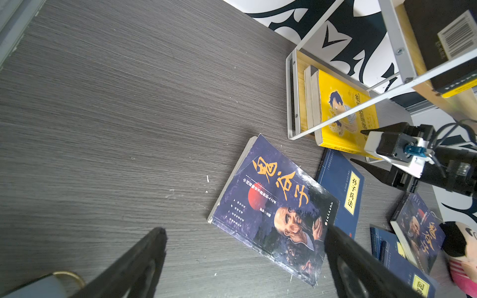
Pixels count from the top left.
1. Which of left or right would make the claim 'the yellow cartoon-cover book isn't on the gripper's ___' the truth, judging by the camera view?
left
2. If the wrist camera were remounted upside down, on which side of the yellow cartoon-cover book would the gripper show up in its photos, left or right?
right
